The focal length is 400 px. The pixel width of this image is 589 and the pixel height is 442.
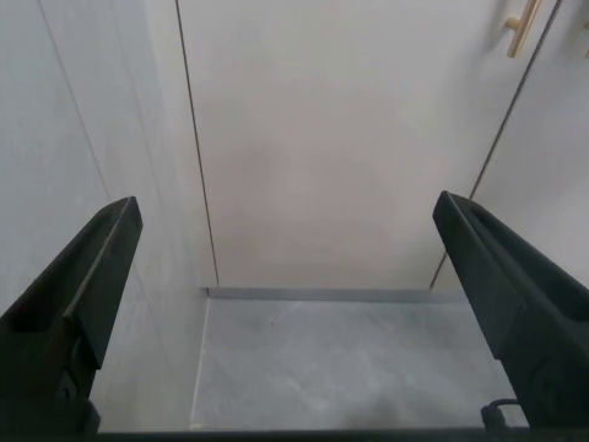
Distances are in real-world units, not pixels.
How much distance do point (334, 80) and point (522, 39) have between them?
0.676 feet

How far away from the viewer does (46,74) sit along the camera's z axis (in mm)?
223

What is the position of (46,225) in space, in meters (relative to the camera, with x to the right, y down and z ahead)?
(-0.150, 0.003, 0.228)

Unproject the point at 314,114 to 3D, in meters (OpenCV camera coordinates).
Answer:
(0.025, -0.139, 0.529)

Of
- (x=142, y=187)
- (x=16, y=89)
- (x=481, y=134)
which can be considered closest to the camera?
(x=16, y=89)

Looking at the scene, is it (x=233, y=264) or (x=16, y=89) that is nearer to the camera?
(x=16, y=89)

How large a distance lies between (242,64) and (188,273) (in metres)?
0.339

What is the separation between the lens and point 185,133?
1.764ft

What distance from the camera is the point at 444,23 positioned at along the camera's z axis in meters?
0.455

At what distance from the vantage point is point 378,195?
0.629m

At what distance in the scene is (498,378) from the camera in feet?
2.514

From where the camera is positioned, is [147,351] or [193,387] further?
[193,387]

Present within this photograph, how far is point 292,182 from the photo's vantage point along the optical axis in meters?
0.605

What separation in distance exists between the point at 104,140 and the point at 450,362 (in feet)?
2.391

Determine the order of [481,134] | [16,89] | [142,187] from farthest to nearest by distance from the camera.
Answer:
[481,134] > [142,187] > [16,89]

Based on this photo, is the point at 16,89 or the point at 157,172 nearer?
the point at 16,89

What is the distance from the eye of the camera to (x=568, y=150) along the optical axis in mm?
592

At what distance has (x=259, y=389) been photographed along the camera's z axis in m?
0.715

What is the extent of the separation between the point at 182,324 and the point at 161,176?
0.242 metres

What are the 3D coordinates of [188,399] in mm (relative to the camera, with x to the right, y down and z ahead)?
(-175, 294, 639)

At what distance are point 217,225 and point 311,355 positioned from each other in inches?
12.43

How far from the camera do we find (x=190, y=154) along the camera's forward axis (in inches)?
22.13

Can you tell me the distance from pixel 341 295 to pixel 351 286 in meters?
0.067
